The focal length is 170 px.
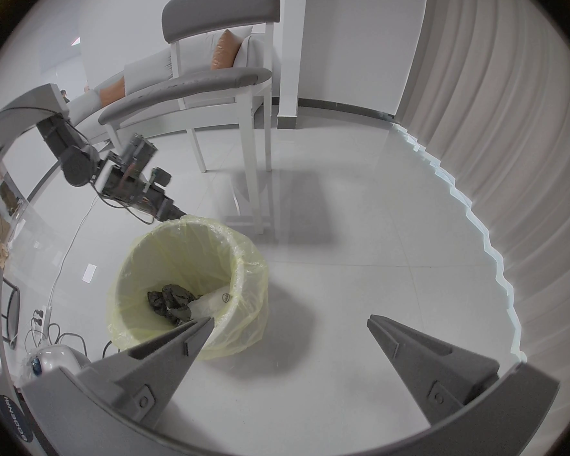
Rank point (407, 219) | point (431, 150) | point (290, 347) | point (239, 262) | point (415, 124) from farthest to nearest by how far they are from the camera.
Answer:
point (415, 124)
point (431, 150)
point (407, 219)
point (290, 347)
point (239, 262)

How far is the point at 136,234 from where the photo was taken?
545 mm

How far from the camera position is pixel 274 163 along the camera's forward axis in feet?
2.71

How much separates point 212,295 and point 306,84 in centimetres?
194.1

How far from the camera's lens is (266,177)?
29.59 inches

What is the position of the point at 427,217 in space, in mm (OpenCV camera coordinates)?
(676, -59, 644)

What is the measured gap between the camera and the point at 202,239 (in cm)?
29.6

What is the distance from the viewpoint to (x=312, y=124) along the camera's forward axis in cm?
122.8

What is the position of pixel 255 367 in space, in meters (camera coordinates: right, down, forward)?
(-0.073, 0.330, 0.320)

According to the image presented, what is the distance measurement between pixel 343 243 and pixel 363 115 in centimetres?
178.8

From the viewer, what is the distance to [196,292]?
14.89 inches

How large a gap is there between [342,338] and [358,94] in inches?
80.72

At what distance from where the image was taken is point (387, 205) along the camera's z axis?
0.67 metres

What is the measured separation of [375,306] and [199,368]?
502 mm

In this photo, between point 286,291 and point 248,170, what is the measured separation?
0.33 m

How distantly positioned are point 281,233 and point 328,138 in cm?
86.4

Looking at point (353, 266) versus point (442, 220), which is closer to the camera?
point (353, 266)

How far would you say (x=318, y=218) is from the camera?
60.9 cm

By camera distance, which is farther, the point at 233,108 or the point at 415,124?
the point at 415,124

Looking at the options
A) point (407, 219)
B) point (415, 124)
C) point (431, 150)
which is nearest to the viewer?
point (407, 219)

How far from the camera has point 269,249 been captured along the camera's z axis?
525 millimetres

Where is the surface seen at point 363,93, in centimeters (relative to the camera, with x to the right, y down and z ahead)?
(79.9, -140.3, 136.5)

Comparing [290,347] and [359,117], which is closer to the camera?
[290,347]
